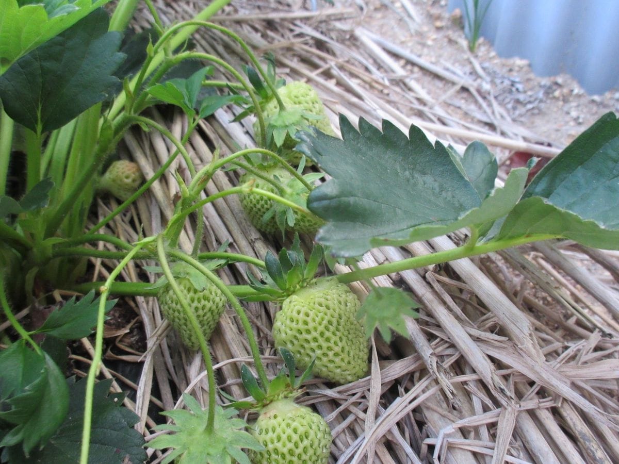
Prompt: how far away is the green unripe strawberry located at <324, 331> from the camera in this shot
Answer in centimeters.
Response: Around 26.7 centimeters

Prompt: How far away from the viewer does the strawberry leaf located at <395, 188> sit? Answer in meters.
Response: Around 0.254 meters

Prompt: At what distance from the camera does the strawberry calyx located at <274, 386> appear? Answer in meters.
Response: Around 0.257 meters

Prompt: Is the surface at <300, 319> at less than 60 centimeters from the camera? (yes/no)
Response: Yes

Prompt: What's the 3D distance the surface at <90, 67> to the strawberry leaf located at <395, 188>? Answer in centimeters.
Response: Around 10.9 centimeters

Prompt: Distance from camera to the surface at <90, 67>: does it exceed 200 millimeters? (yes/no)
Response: Yes

